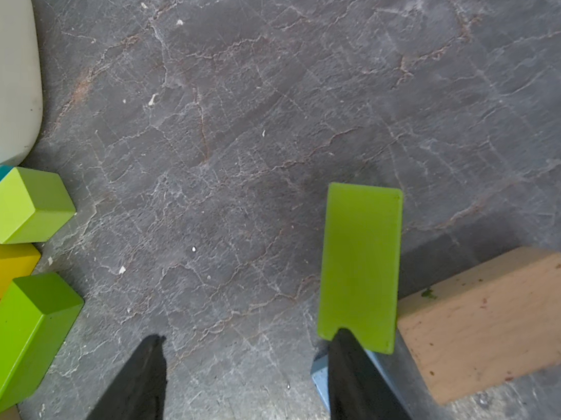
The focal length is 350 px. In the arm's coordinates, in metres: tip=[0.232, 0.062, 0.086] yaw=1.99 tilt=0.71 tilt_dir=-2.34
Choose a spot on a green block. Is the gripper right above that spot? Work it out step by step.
Green block: at (362, 238)
Where the gripper would land: (294, 307)
Error right in the picture ≈ 0.033 m
Error up in the picture ≈ 0.031 m
Picture right, in the arm's axes = (cos(yaw), sin(yaw)) = (cos(1.99), sin(1.99)) = (-0.407, 0.913)
Picture up, in the arm's axes = (-sin(yaw), cos(yaw)) = (-0.913, -0.407)
Move = error right × picture right + error up × picture up = 0.033 × (-0.407, 0.913) + 0.031 × (-0.913, -0.407) = (-0.042, 0.018) m
New position = tip + move = (0.232, 0.062) + (-0.042, 0.018) = (0.190, 0.080) m
Length of the move = √((-0.042)² + 0.018²) = 0.046 m
Lined up (within 0.02 m)? 0.046 ≥ 0.02, so no
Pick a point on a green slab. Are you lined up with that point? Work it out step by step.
Green slab: at (30, 204)
Where the gripper would land: (294, 307)
Error right in the picture ≈ -0.138 m
Error up in the picture ≈ 0.046 m
Picture right, in the arm's axes = (cos(yaw), sin(yaw)) = (cos(1.99), sin(1.99)) = (-0.407, 0.913)
Picture up, in the arm's axes = (-sin(yaw), cos(yaw)) = (-0.913, -0.407)
Move = error right × picture right + error up × picture up = -0.138 × (-0.407, 0.913) + 0.046 × (-0.913, -0.407) = (0.014, -0.145) m
New position = tip + move = (0.232, 0.062) + (0.014, -0.145) = (0.246, -0.083) m
Length of the move = √(0.014² + (-0.145)²) = 0.146 m
Lined up (within 0.02 m)? 0.146 ≥ 0.02, so no
